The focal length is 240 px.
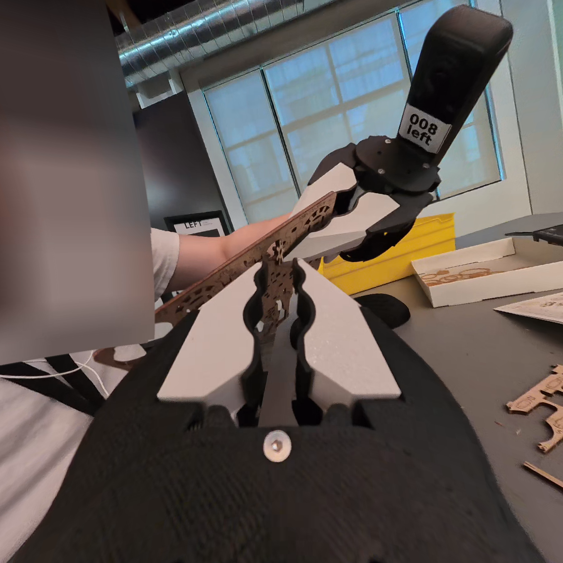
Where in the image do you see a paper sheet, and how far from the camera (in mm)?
(536, 307), 253 mm

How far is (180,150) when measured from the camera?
1.395 metres

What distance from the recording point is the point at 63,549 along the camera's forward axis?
0.125 ft

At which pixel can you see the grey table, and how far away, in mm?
[456,350], 243 mm

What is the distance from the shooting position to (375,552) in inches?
1.48

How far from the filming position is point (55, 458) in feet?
0.610

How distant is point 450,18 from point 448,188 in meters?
3.402

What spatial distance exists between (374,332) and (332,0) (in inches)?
124.44

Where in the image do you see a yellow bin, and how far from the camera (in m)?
[420,243], 0.492 m

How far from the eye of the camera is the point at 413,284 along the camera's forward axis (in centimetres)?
46.1

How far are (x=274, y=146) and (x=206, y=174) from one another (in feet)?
5.718

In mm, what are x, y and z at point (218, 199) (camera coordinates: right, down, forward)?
(-384, -497, 1437)

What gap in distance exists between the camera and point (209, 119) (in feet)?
8.956

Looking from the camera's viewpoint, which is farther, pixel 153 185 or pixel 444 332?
pixel 153 185

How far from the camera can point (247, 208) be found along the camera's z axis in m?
2.953

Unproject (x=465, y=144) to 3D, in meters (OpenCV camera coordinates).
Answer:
(2.116, -1.574, 2.712)

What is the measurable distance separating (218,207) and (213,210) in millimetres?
38

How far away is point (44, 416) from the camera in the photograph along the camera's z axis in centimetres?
19.6

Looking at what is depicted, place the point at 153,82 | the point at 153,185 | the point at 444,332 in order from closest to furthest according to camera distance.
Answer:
the point at 444,332
the point at 153,185
the point at 153,82

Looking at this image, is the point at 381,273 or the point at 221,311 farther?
the point at 381,273
